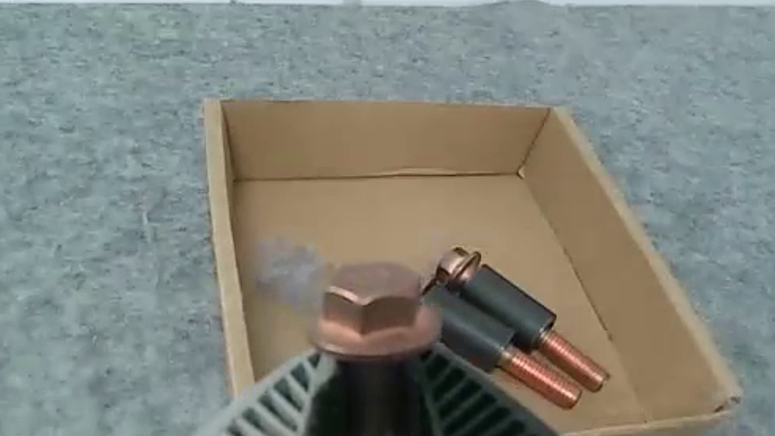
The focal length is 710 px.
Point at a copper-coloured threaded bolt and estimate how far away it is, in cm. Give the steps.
Position in the image: (543, 380)
Endpoints: (502, 353), (576, 401)
Size in the image = sqrt((576 - 502)^2 + (401 - 353)^2) = 88 px
True size: about 2.8 cm
Depth = focal length * true size / size in the image = 710 * 2.8 / 88 = 22.6 cm
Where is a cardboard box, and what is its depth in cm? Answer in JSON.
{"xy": [400, 183], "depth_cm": 28.6}
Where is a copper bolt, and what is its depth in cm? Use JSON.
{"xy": [374, 321], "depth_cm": 10.9}
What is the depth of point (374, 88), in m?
0.33
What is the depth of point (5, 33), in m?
0.30
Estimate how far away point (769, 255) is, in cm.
30.8
